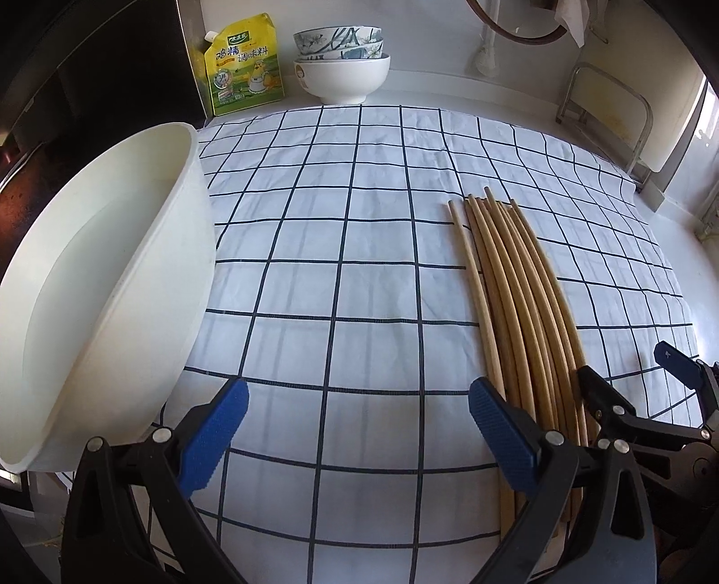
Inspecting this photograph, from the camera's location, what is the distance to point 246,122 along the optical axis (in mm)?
284

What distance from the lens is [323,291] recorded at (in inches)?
6.28

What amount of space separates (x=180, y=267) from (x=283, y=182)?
0.475ft

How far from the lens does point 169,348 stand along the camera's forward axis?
4.06 inches

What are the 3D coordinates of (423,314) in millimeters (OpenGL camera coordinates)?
(36, -7, -150)

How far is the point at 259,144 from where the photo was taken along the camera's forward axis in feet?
0.839

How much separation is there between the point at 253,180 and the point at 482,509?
29.3 cm

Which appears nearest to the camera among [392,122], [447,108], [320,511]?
[320,511]

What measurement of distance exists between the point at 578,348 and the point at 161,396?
0.777 feet

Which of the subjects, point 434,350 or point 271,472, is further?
point 434,350

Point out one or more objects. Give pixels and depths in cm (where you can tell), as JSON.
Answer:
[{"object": "yellow seasoning pouch", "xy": [243, 68]}, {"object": "black grid", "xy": [351, 252], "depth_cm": 17.4}, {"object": "large white basin", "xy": [104, 288]}]

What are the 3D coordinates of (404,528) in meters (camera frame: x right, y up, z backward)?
(0.021, -0.104, -0.093)

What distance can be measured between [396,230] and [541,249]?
0.112 m

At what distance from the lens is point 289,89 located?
1.145ft

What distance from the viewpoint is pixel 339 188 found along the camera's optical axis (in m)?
0.209

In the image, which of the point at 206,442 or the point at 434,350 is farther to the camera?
the point at 434,350

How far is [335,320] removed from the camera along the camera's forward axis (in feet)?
0.491

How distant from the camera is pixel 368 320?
149mm
